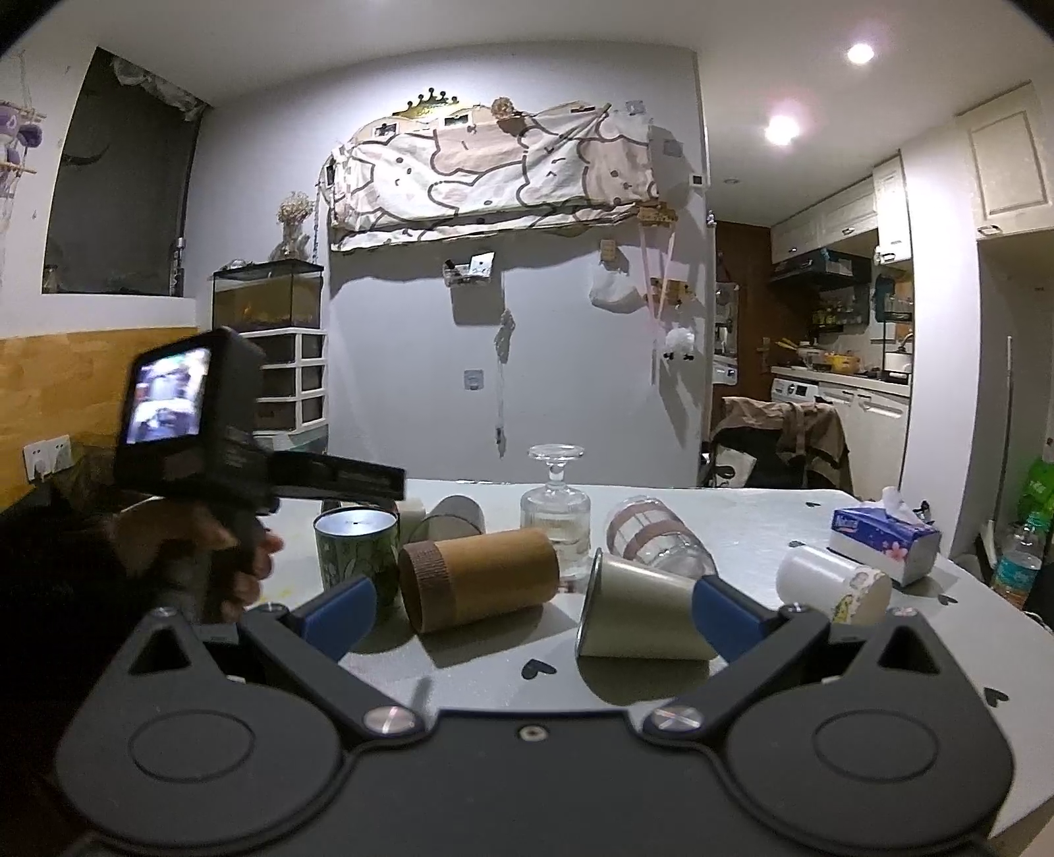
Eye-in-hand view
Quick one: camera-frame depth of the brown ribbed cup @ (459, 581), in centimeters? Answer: 35.4 cm
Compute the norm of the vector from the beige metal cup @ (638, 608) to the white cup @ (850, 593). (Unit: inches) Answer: 7.0 in
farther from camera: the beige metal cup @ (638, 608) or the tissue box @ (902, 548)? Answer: the tissue box
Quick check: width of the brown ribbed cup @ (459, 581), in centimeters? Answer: 6.4 cm
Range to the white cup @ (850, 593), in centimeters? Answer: 31.4 cm
